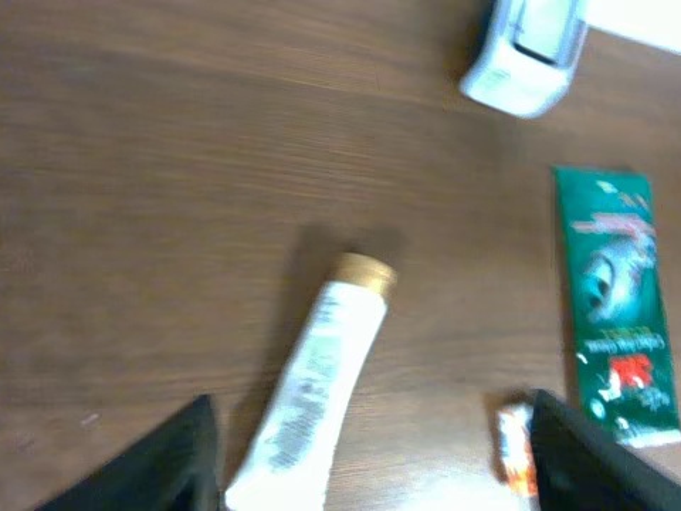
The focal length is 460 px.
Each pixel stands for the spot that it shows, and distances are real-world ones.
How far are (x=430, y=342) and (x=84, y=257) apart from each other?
11.29 inches

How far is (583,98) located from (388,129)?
27.1 cm

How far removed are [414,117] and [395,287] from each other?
0.555ft

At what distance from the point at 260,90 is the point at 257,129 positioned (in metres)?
0.036

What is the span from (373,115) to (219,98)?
13.9cm

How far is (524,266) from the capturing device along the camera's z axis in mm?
464

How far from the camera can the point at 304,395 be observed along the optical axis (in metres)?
0.348

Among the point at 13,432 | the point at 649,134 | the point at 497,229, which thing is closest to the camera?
the point at 13,432

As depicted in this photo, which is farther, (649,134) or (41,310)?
(649,134)

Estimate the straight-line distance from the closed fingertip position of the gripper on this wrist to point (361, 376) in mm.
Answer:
306

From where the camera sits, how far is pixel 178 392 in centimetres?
34.8

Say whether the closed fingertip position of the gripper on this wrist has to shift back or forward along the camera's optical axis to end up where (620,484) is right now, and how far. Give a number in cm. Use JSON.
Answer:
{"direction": "back", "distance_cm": 3.5}

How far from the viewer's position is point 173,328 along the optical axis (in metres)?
0.353

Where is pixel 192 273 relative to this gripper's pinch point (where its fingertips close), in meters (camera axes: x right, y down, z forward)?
(-0.119, -0.020, 0.268)

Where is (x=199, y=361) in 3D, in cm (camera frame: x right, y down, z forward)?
(-10.6, 8.0, 35.5)

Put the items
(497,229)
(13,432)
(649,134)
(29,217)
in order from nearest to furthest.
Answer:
(13,432) → (29,217) → (497,229) → (649,134)

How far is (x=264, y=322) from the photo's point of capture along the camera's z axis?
0.374 metres

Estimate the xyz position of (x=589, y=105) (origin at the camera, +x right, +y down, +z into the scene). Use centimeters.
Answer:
(29.9, -18.0, 53.0)

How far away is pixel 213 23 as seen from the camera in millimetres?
396

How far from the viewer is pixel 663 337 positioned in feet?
1.624

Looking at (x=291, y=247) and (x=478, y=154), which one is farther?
(x=478, y=154)

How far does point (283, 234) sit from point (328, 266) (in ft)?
0.153

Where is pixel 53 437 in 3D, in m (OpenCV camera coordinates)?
(-0.192, 0.122, 0.320)

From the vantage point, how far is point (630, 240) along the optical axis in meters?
0.496

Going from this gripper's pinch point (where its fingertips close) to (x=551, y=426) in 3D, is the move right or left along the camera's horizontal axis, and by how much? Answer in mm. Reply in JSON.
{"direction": "right", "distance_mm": 32}

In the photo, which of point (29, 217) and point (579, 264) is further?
point (579, 264)

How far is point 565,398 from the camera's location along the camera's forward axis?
0.458m
